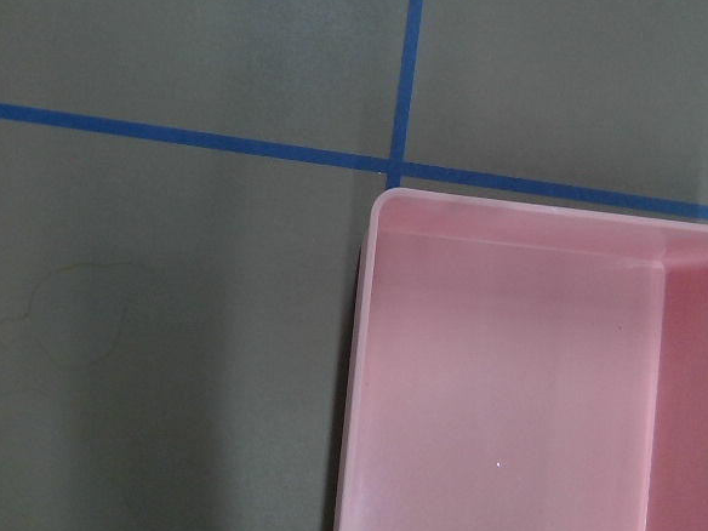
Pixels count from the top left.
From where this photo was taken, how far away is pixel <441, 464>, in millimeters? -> Estimated at 387mm.
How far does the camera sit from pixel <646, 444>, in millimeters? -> 405mm.
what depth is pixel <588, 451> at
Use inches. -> I'd say 15.7in.
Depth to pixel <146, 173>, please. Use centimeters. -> Its depth is about 37.6cm.
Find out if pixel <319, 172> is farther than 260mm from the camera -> Yes.
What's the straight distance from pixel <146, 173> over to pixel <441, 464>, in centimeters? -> 28.3cm
